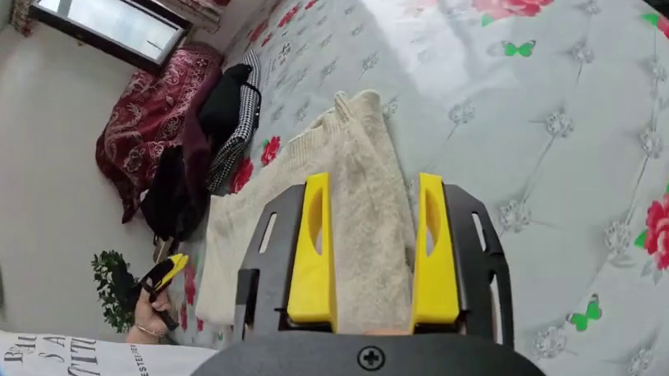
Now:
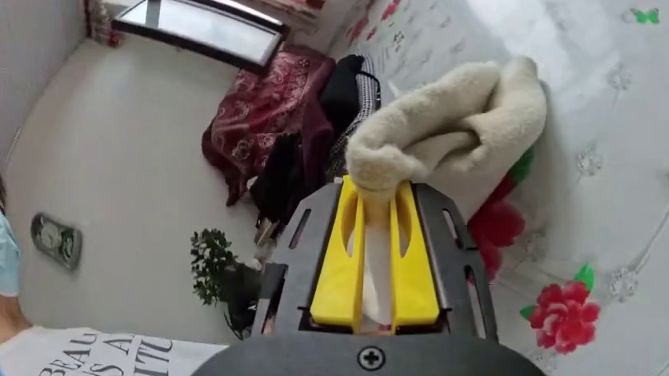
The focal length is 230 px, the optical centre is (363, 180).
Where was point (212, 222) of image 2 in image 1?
[109, 242]
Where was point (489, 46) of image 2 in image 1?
[355, 71]
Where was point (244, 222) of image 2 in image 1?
[141, 240]
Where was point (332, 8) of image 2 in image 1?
[237, 7]
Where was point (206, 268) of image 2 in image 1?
[112, 293]
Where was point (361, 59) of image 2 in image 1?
[249, 69]
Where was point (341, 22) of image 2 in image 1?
[245, 22]
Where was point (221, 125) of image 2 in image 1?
[113, 132]
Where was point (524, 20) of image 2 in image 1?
[392, 46]
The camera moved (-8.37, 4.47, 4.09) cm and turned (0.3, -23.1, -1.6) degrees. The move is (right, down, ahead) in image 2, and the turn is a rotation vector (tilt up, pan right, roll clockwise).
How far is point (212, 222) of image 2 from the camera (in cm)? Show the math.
Same point in image 1: (109, 242)
Lens distortion: too large to triangulate
Depth ≈ 134.9 cm
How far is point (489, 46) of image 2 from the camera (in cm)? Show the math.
Same point in image 1: (355, 71)
Lens distortion: too large to triangulate
Depth ≈ 36.0 cm
